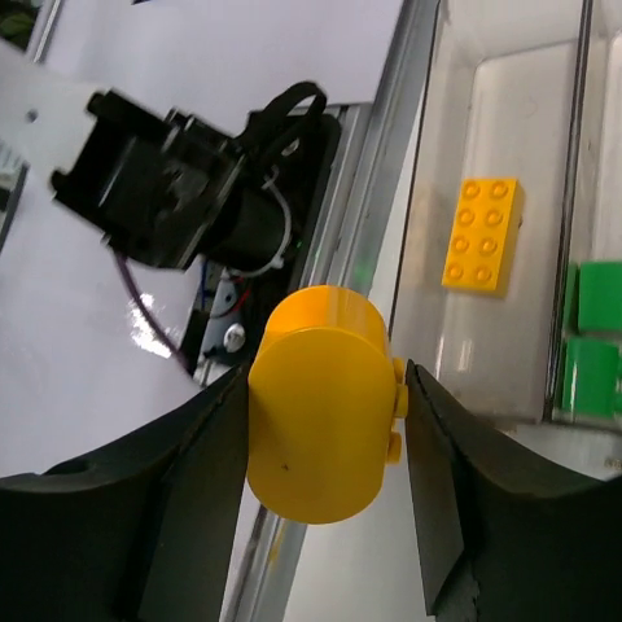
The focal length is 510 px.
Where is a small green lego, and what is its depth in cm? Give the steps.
Location: (595, 368)
Edges: (595, 416), (600, 341)
Apparent size = √((600 − 595)² + (416 − 341)²) = 75 px
Physical size ≈ 3.2 cm
Distance = focal length × physical size / apparent size = 510 × 3.2 / 75 = 21.8 cm
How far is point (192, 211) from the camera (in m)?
0.271
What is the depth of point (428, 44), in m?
0.353
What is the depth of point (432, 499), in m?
0.097
